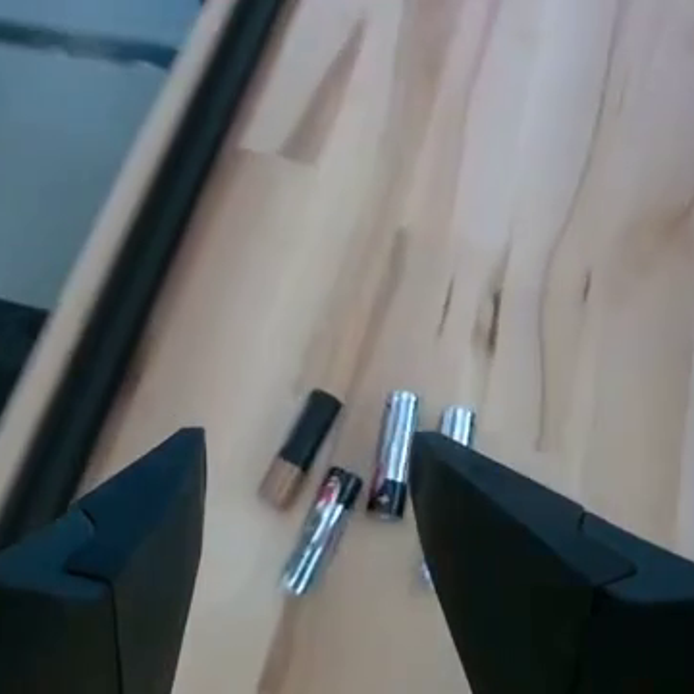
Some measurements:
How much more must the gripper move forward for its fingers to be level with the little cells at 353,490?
0.121 metres

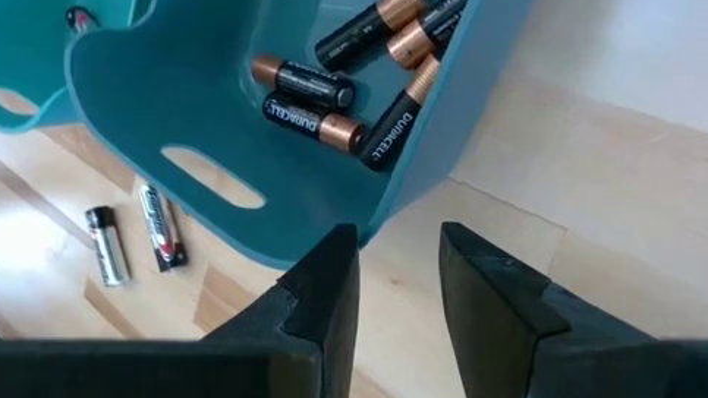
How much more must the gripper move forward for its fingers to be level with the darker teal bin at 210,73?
0.120 metres

